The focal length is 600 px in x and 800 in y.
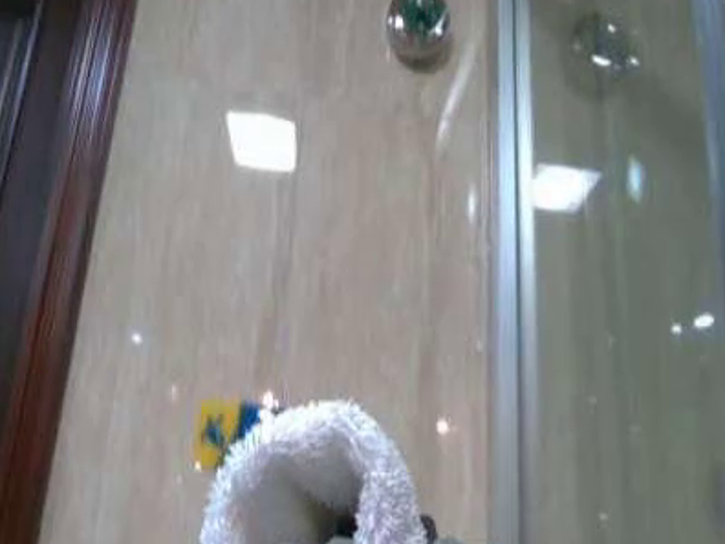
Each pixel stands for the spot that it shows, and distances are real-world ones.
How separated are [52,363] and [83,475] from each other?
0.350 ft

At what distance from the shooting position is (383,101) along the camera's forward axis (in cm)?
86.1

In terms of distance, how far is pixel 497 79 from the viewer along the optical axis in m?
0.872

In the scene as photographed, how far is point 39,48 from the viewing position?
3.140 feet

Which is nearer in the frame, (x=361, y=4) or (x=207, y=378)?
(x=207, y=378)

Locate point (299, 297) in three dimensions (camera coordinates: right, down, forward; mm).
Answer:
(-81, 25, 756)

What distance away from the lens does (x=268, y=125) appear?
83.1cm

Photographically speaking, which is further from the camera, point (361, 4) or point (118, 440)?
point (361, 4)

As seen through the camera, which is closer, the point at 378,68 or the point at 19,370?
the point at 19,370

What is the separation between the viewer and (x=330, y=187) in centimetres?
81.0

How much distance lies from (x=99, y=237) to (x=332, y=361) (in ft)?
1.050

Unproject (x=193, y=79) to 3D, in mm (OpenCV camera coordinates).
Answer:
(-237, -200, 841)

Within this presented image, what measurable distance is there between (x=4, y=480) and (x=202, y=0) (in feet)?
1.814

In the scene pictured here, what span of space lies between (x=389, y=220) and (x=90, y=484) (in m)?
0.441

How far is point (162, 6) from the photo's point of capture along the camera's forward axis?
0.873 metres

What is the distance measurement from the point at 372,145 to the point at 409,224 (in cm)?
10.2

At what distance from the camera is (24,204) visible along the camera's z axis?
2.857 feet

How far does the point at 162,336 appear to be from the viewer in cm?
72.3

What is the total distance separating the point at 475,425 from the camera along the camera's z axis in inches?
28.46

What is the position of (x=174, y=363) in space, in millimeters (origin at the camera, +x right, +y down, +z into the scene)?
(-229, 83, 714)

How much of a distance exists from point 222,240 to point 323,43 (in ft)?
0.900
